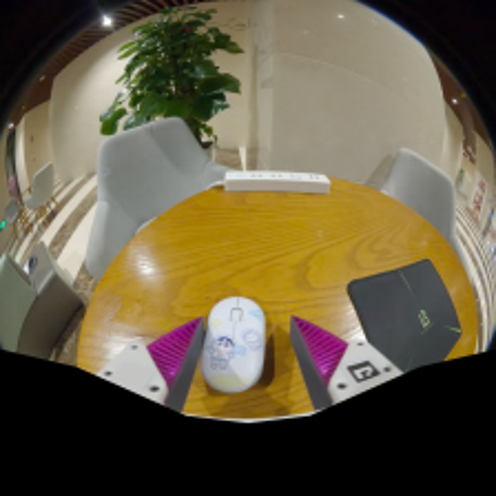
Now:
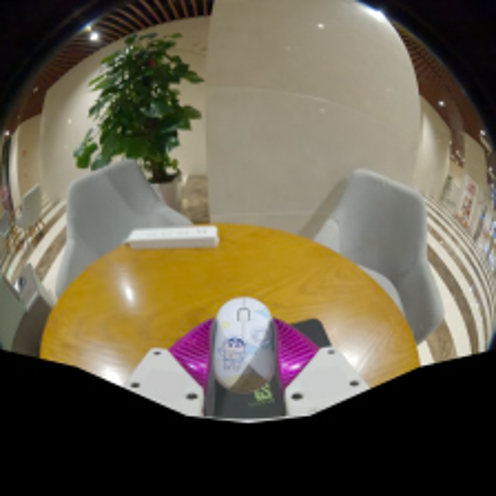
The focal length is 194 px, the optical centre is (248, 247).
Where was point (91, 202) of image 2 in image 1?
[130, 160]
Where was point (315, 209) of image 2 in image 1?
[364, 180]
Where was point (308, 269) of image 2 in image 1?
[406, 221]
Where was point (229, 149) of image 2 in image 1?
[295, 112]
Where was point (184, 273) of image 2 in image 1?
[313, 215]
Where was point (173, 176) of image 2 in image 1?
[209, 143]
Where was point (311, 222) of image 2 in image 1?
hidden
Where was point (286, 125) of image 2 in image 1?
[346, 99]
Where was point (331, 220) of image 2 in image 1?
[384, 189]
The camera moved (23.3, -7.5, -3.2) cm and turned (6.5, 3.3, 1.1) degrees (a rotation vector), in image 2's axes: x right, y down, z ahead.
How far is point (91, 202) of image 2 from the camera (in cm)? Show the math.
In image 1: (130, 160)
Lens distortion: too large to triangulate
Depth by eye: about 74.0 cm
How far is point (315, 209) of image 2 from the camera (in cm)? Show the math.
In image 1: (364, 180)
Lens distortion: too large to triangulate
Depth by eye: about 102.0 cm
